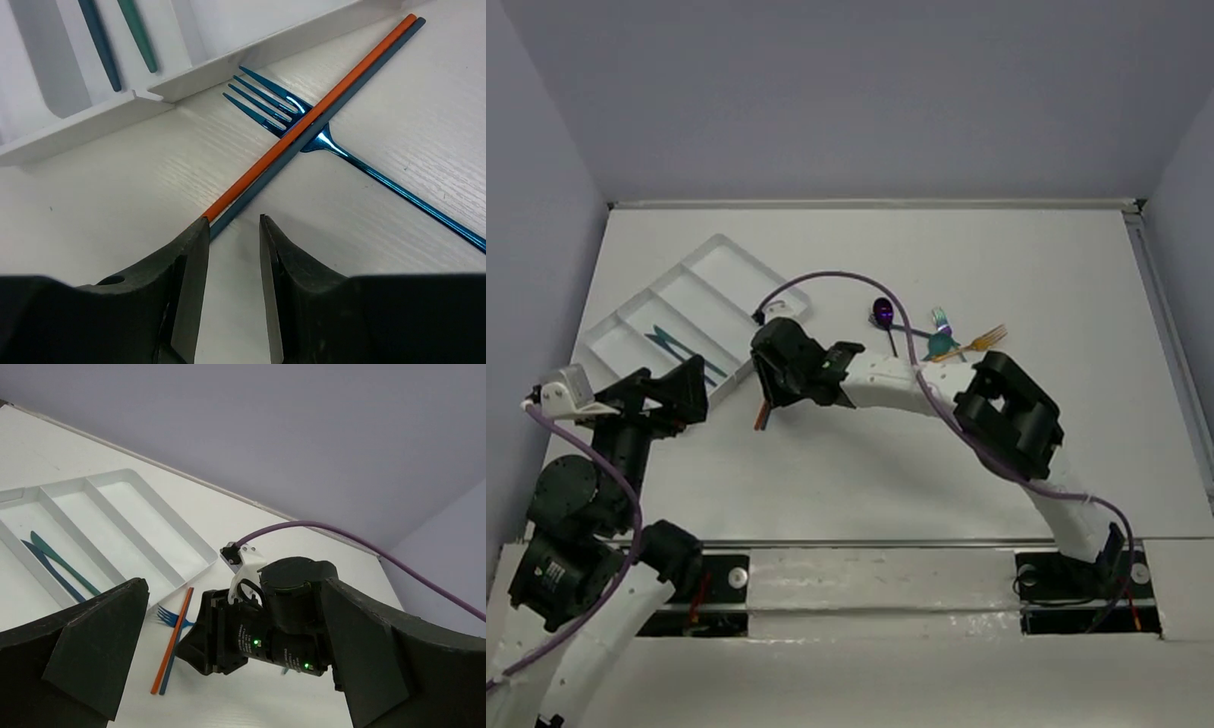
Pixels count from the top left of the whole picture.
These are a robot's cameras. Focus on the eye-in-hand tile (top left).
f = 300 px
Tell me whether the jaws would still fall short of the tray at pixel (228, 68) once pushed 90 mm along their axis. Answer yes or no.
no
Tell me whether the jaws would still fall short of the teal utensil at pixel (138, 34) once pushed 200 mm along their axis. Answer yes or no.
no
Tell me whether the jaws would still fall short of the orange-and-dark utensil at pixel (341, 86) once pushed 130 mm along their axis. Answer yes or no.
no
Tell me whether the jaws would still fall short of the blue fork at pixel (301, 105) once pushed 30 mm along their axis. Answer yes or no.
yes
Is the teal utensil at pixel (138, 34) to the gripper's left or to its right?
Left.
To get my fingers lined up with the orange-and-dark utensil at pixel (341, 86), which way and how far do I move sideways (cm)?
Maybe 5.5 cm to the right.
